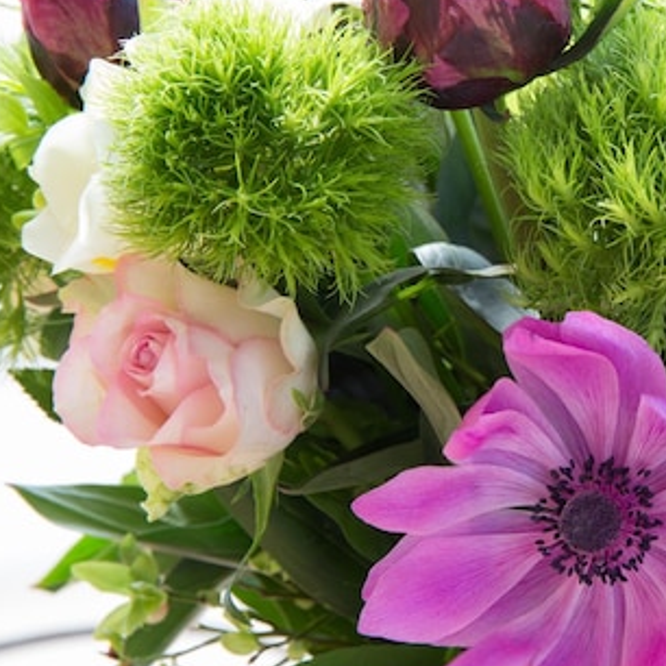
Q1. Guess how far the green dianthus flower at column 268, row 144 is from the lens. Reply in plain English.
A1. Estimated at 422 mm.

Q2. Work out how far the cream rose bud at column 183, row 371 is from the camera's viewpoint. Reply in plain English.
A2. Roughly 439 mm.

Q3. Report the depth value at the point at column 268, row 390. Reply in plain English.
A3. I'd say 445 mm.

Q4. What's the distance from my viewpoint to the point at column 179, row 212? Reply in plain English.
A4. 425 mm.

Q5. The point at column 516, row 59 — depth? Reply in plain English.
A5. Maybe 446 mm.

